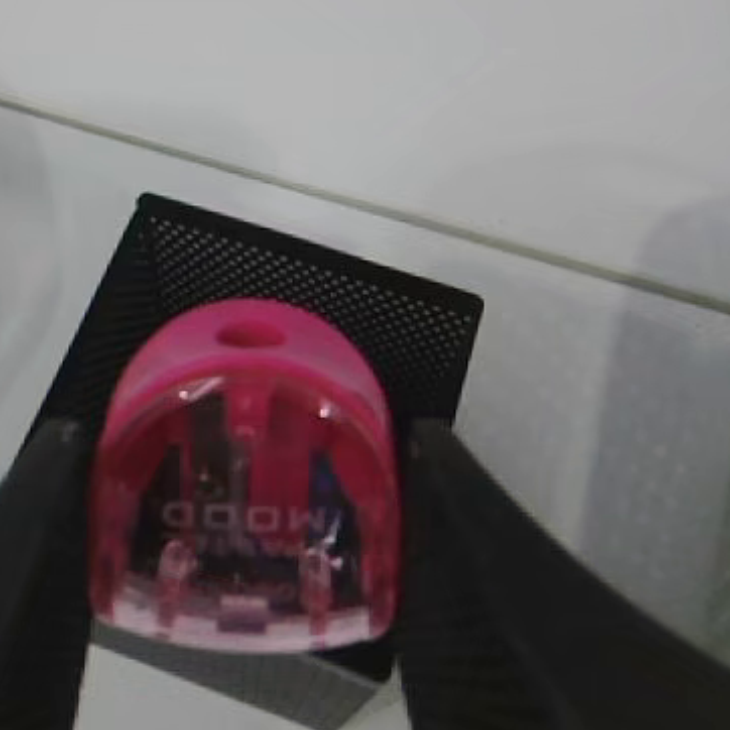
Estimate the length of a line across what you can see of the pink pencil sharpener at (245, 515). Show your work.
Real size ~ 4.0 cm
Opposite edges: (245, 301), (245, 650)
Size in the image = 650 - 301 = 349 px
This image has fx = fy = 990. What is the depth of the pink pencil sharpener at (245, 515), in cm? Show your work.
Depth = focal length * real size / size in the image = 990 * 4.0 / 349 = 11.3 cm
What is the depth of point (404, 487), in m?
0.107
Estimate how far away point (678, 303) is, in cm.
31.0
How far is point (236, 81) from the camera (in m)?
0.353
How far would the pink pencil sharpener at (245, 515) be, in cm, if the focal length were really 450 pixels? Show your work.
Depth = focal length * real size / size in the image = 450 * 4.0 / 349 = 5.2 cm
